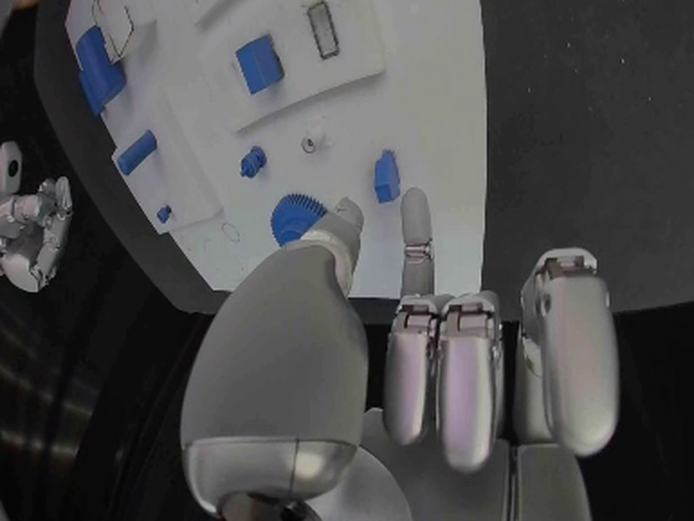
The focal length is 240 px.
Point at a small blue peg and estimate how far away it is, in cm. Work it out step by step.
Pixel: (386, 173)
Edges: (386, 150), (386, 202)
Size in the image = 202 - 150 = 52 px
Physical size ~ 2.7 cm
Distance = focal length * physical size / size in the image = 240 * 2.7 / 52 = 12.5 cm
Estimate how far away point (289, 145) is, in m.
0.151
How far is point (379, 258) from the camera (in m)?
0.201
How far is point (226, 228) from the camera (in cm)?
22.1
